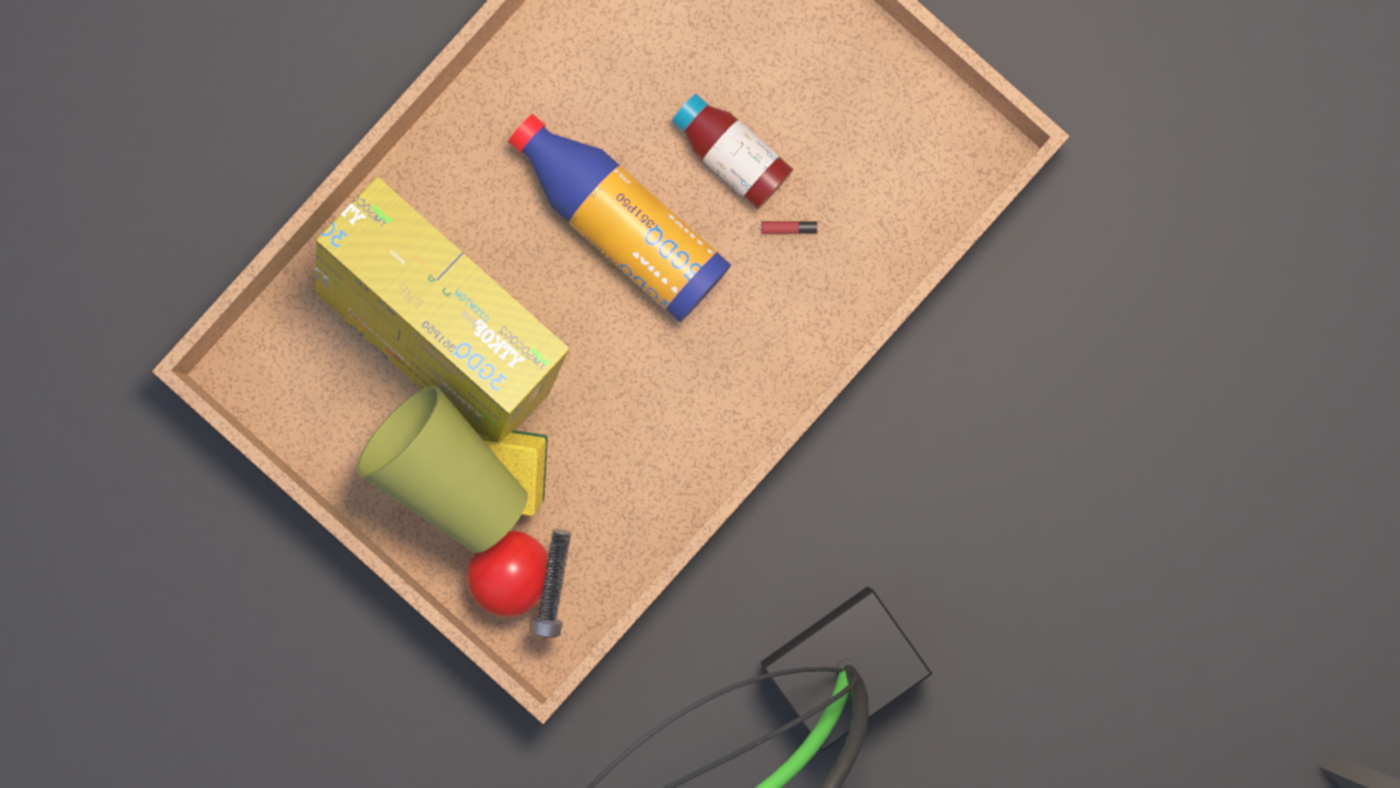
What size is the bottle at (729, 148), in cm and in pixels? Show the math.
Real span ≈ 9.8 cm
Endpoints: (682, 106), (776, 190)
Apparent span = √((776 − 682)² + (190 − 106)²) = 126 px
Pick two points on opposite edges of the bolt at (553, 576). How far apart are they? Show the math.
Real span ≈ 8.3 cm
Endpoints: (544, 636), (561, 529)
Apparent span = √((561 − 544)² + (636 − 529)²) = 108 px
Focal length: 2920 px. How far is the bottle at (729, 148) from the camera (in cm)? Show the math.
Depth = focal length × real span ÷ apparent span = 2920 × 9.8 ÷ 126 = 227.1 cm
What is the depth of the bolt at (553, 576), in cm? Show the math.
Depth = focal length × real span ÷ apparent span = 2920 × 8.3 ÷ 108 = 224.4 cm
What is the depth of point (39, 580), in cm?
229.4
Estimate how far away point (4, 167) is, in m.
2.307
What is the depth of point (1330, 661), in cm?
229.0
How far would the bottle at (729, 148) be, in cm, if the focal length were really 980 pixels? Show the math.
Depth = focal length × real span ÷ apparent span = 980 × 9.8 ÷ 126 = 76.2 cm
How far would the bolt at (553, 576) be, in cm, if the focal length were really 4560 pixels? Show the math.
Depth = focal length × real span ÷ apparent span = 4560 × 8.3 ÷ 108 = 350.4 cm
